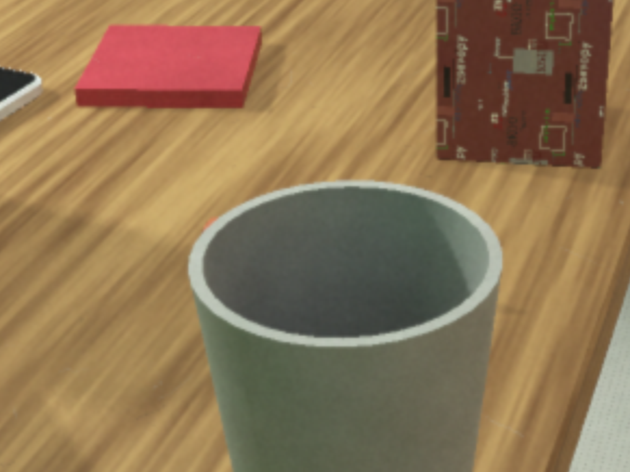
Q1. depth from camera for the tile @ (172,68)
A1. About 0.66 m.

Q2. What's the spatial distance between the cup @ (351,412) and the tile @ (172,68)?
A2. About 0.40 m.

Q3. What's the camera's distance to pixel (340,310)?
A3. About 0.35 m.

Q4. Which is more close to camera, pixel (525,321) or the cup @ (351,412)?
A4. The cup @ (351,412).

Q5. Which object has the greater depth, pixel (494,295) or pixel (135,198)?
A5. Pixel (135,198).

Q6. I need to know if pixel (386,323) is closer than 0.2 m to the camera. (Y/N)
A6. N.

